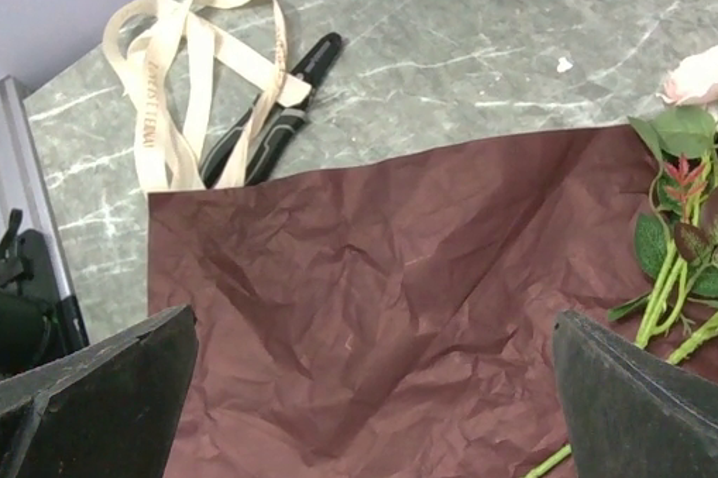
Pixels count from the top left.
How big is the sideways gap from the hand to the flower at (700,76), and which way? 18.6 cm right
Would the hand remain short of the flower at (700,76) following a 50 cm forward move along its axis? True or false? False
